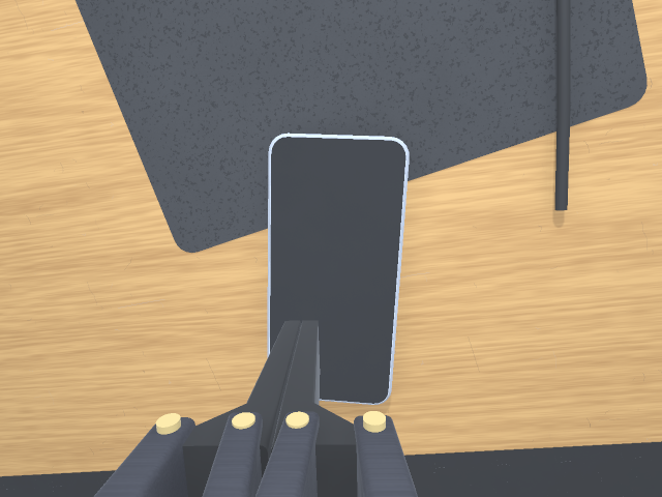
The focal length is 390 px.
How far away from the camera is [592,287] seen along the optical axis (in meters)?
0.223

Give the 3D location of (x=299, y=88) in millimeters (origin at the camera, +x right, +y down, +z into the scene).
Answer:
(-17, -88, 214)

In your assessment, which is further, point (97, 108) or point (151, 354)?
point (151, 354)

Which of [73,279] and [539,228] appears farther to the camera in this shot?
[73,279]

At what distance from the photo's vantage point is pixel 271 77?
0.703ft

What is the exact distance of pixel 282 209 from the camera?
220mm

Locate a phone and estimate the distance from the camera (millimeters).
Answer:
[338, 254], 222 millimeters

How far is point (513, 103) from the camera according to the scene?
8.14 inches

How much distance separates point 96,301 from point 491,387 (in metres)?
0.255

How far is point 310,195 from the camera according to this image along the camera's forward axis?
0.712 ft

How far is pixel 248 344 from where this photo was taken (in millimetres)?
248

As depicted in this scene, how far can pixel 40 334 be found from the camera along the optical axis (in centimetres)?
25.9

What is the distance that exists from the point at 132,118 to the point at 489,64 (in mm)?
200

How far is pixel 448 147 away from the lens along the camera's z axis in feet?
0.702

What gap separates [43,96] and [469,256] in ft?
0.865

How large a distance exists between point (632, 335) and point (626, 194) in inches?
3.26

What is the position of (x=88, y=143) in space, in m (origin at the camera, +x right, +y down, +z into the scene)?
(-0.143, -0.062, 0.231)

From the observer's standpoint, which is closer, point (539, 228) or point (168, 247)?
point (539, 228)
